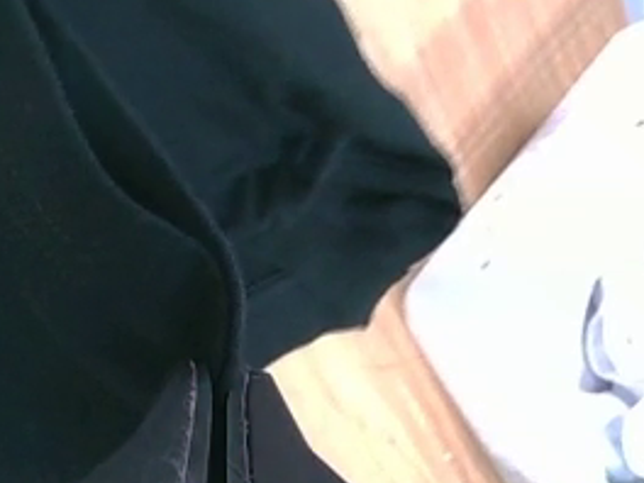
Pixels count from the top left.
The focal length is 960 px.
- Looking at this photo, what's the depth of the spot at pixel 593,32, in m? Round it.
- Maybe 0.47 meters.
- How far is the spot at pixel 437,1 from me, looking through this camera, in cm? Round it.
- Depth: 40 centimeters.
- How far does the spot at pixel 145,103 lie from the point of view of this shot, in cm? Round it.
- The camera is 32 centimeters from the spot at pixel 145,103.
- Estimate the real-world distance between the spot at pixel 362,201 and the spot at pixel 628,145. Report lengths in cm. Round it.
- About 17 centimeters.
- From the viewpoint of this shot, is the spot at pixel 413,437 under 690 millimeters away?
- yes
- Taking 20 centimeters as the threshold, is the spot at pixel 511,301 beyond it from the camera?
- yes
